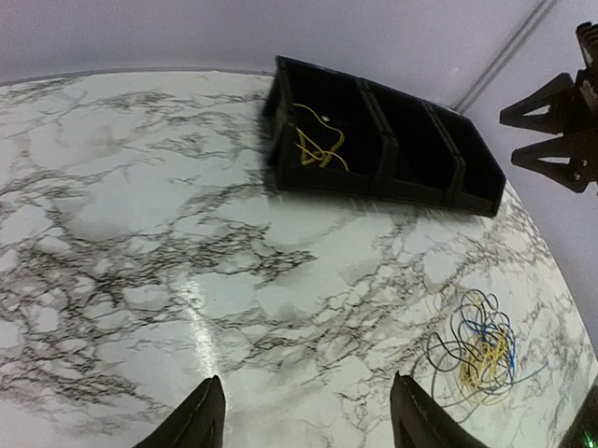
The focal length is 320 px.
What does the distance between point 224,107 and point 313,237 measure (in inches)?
8.37

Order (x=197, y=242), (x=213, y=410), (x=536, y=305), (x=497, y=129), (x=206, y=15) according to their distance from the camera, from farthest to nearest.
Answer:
(x=497, y=129) > (x=536, y=305) > (x=206, y=15) > (x=197, y=242) > (x=213, y=410)

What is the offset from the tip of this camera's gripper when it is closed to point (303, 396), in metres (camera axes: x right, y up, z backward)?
(-0.002, -0.084, -0.143)

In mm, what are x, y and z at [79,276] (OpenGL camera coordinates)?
(-189, -39, -216)

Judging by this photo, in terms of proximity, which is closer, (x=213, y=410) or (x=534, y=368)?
(x=213, y=410)

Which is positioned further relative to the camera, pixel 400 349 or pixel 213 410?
pixel 400 349

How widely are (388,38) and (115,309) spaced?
594mm

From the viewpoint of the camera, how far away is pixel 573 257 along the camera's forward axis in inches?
20.47

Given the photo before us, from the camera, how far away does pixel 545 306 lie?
1.411ft

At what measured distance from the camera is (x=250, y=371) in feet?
0.77

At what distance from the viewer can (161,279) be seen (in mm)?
245

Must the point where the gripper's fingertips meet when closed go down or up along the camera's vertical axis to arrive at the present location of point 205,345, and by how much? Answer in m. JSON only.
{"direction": "down", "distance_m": 0.039}

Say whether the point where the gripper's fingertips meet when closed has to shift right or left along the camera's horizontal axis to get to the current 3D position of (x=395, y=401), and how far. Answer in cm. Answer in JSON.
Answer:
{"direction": "right", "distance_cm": 2.8}

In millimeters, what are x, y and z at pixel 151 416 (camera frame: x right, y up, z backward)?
(-113, -138, -186)

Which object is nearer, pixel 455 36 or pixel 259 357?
pixel 259 357

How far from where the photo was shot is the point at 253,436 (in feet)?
0.67

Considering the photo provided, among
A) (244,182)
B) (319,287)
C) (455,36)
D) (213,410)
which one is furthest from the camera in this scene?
(455,36)

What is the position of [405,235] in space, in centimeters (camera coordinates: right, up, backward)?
(12.4, -0.7, -37.9)

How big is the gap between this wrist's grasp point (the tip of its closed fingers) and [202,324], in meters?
0.17

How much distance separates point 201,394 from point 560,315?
2.050 ft

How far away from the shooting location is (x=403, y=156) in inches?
18.41

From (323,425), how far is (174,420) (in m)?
0.20

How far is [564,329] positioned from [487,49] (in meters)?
0.63

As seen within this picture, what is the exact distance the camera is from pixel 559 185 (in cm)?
53.8

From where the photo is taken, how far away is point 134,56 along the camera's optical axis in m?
0.37

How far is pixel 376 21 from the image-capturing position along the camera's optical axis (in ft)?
1.51

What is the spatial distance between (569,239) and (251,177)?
2.210 ft
